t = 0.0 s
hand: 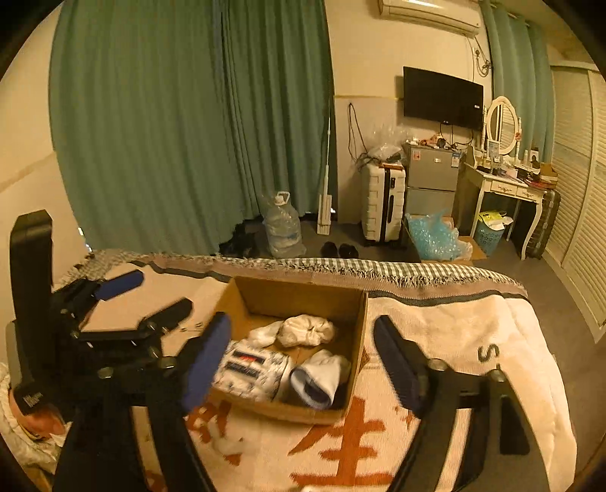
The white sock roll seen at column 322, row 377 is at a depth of 0.24 metres.
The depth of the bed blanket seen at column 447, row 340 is 0.34 metres.
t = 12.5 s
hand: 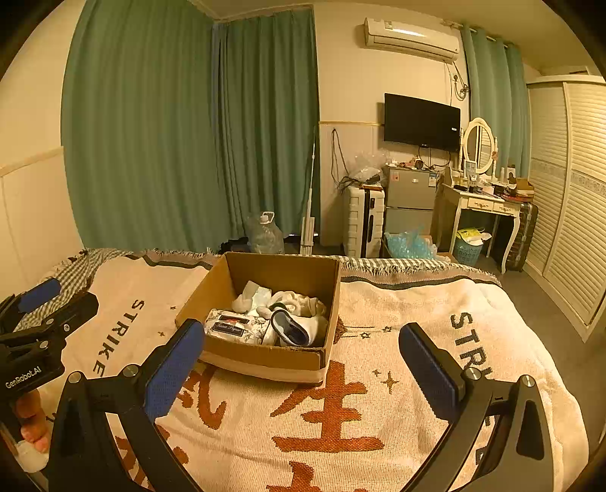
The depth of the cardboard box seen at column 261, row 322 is 0.36 metres.
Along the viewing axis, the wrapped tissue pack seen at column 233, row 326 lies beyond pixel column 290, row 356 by 0.08 metres.
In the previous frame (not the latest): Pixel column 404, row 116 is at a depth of 1.50 metres.
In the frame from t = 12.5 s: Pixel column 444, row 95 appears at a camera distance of 1.44 metres.
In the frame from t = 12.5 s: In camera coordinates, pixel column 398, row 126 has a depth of 1.62 metres.
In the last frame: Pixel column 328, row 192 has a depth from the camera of 2.04 metres.
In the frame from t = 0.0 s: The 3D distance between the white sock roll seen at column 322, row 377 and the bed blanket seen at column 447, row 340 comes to 0.26 metres.
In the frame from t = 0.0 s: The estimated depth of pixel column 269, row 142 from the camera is 1.90 metres.
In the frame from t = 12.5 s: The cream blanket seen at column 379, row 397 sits 0.29 metres from the camera.
